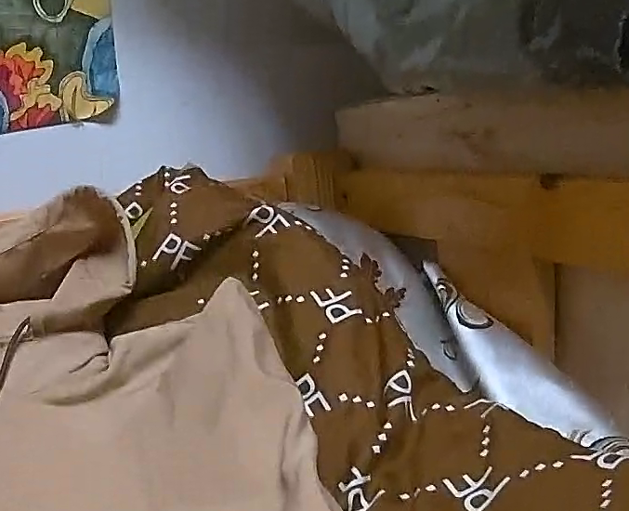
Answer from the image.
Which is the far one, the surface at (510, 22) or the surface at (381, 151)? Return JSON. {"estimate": "surface at (381, 151)"}
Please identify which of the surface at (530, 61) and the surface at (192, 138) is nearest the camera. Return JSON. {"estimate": "surface at (530, 61)"}
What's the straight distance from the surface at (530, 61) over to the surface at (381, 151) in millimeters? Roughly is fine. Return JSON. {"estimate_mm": 298}
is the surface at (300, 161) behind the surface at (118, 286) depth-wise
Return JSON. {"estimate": true}
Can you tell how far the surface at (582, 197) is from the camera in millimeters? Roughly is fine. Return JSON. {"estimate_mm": 399}
